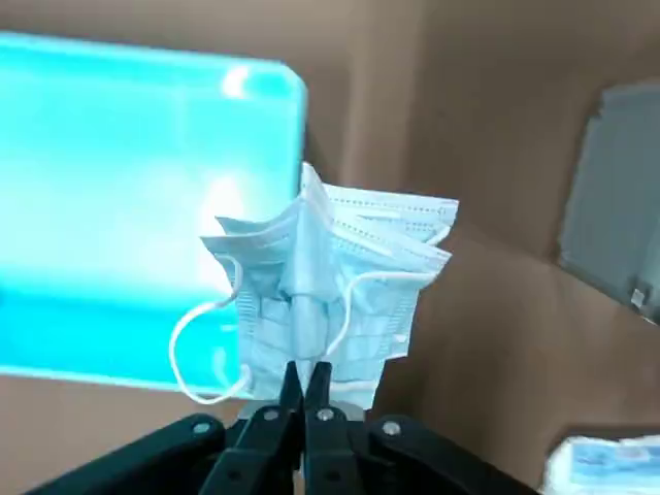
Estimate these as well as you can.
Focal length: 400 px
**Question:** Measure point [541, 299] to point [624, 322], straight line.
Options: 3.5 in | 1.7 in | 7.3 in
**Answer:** 3.5 in

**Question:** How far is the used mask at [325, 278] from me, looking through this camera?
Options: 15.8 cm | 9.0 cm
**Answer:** 15.8 cm

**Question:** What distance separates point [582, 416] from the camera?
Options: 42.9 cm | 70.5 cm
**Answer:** 42.9 cm

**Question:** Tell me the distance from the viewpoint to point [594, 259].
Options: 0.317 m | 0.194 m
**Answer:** 0.317 m

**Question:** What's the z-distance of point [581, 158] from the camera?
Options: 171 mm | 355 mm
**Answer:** 355 mm

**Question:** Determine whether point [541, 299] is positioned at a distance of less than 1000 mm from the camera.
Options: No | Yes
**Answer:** Yes

